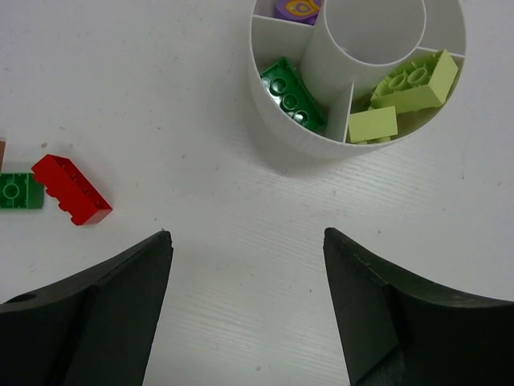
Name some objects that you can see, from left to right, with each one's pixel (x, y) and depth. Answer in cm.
1. green toy brick: [18, 190]; 26.7 cm
2. red toy brick: [63, 180]; 26.0 cm
3. green toy brick: [281, 81]; 25.7 cm
4. white round divided container: [352, 45]; 25.4 cm
5. light green toy brick: [377, 125]; 21.1 cm
6. light green toy brick: [426, 82]; 20.5 cm

